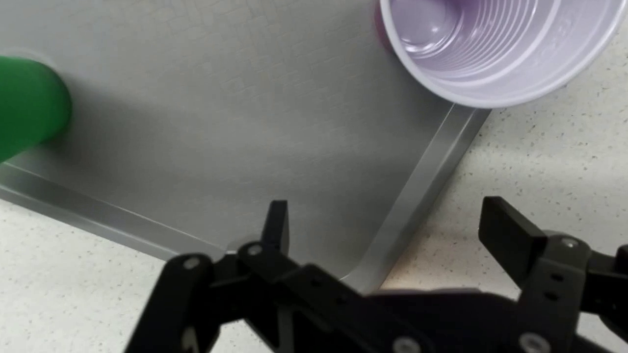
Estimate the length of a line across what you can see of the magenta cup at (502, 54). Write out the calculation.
True size ≈ 7.8 cm
Opposite edges: (396, 54), (598, 54)
Size in the image = 598 − 396 = 202 px
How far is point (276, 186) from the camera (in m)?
0.280
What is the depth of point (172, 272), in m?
0.101
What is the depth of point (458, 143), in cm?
25.7
